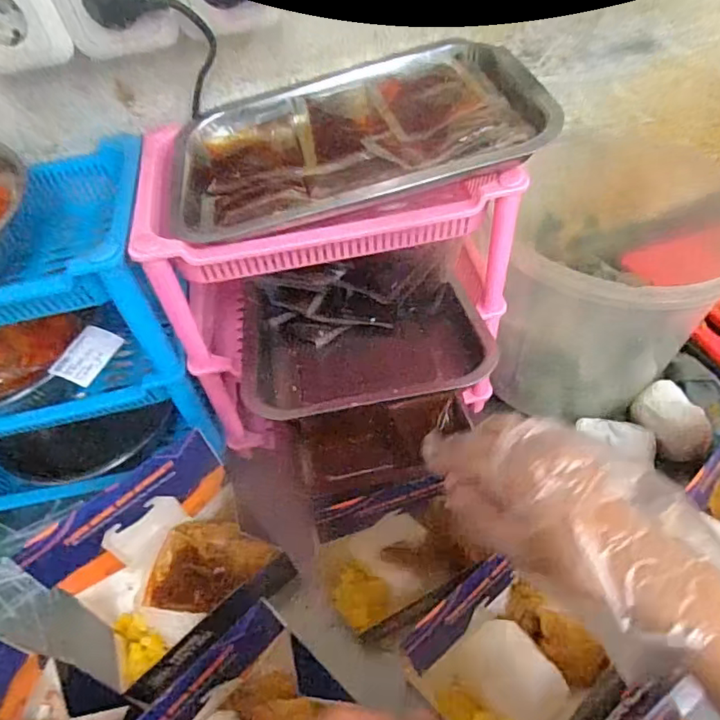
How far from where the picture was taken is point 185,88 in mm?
512

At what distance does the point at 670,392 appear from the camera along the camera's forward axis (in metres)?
0.569

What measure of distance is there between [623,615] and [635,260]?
506 mm

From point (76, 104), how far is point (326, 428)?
382mm

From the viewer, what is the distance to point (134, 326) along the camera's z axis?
456 mm

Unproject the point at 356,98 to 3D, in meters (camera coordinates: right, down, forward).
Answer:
(-0.004, -0.242, 0.508)

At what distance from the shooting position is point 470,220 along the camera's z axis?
45.2 centimetres

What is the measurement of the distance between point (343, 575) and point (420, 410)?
0.175 meters

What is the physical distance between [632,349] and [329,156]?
0.350 metres

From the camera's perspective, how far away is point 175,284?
17.00 inches

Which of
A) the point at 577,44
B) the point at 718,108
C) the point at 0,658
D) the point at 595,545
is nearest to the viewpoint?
the point at 595,545

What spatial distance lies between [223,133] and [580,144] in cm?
38.8

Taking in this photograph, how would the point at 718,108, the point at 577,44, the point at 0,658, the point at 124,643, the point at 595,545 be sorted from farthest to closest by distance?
1. the point at 718,108
2. the point at 577,44
3. the point at 124,643
4. the point at 0,658
5. the point at 595,545

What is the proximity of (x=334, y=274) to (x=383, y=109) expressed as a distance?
0.164 meters

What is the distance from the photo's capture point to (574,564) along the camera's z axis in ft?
0.885

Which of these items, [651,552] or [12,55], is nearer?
[651,552]

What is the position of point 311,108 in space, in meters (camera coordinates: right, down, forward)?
(-0.045, -0.235, 0.512)

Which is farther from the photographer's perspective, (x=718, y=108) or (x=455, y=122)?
(x=718, y=108)

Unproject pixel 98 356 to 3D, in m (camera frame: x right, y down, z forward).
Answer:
(-0.237, -0.003, 0.497)

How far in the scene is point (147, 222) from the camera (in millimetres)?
418

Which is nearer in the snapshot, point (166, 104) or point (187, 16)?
point (187, 16)

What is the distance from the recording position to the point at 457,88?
0.481m

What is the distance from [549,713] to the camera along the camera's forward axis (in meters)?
0.436
